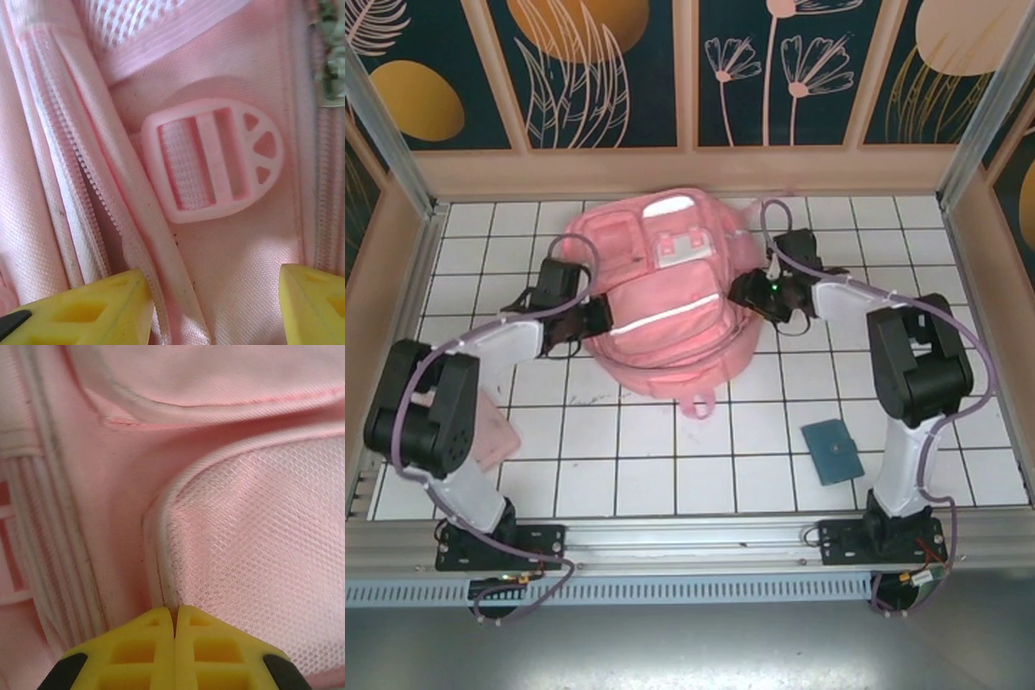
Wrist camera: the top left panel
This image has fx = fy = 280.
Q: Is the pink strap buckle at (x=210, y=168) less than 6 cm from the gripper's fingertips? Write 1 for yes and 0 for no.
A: 1
